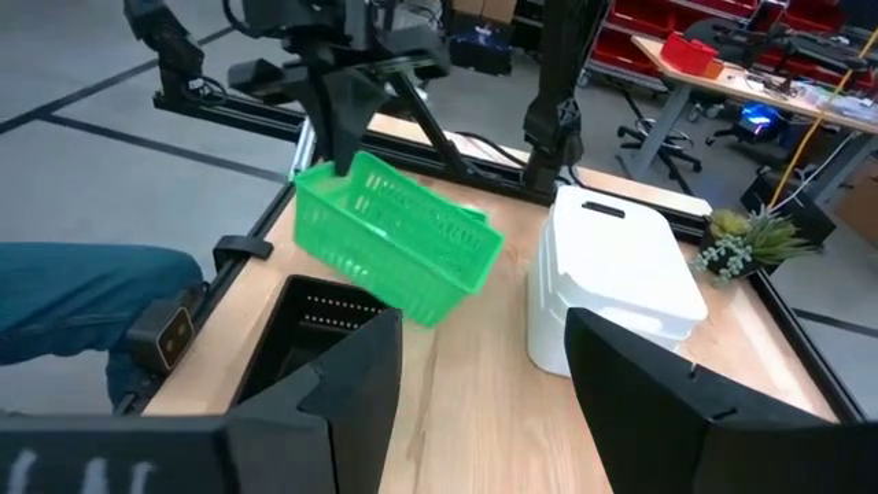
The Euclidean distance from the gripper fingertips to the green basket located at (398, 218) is 0.407 m.
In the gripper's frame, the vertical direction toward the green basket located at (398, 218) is down.
